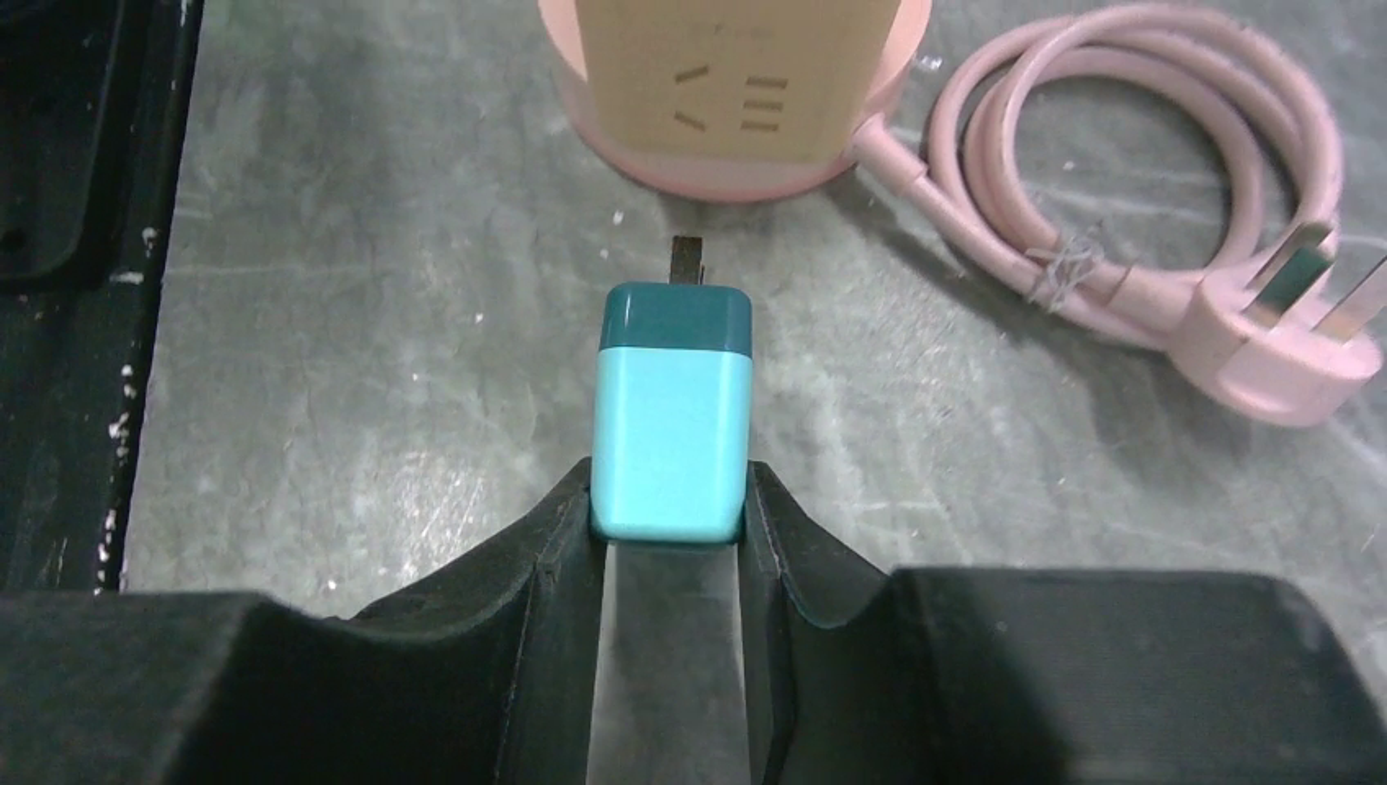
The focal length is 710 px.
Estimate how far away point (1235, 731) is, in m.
0.030
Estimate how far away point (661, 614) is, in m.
0.159
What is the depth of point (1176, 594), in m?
0.034
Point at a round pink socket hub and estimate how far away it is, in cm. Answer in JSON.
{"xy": [700, 179], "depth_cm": 17.5}
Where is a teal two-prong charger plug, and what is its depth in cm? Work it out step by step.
Position in the image: (671, 421)
Edges: (665, 541), (679, 285)
Span in the image = √((679 − 665)² + (541 − 285)²) = 256 px
Physical span ≈ 4.4 cm
Distance = focal length × physical span ÷ span in the image = 710 × 4.4 ÷ 256 = 12.2 cm
